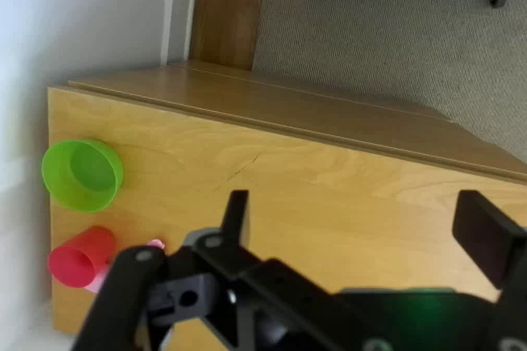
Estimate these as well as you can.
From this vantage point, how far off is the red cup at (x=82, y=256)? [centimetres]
63.3 centimetres.
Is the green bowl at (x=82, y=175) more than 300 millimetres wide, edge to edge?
No.
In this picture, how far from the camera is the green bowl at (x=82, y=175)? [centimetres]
The green bowl at (x=82, y=175) sits about 63.9 centimetres away.
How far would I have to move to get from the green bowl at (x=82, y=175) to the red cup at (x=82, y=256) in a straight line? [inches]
Roughly 5.3 inches in a straight line.
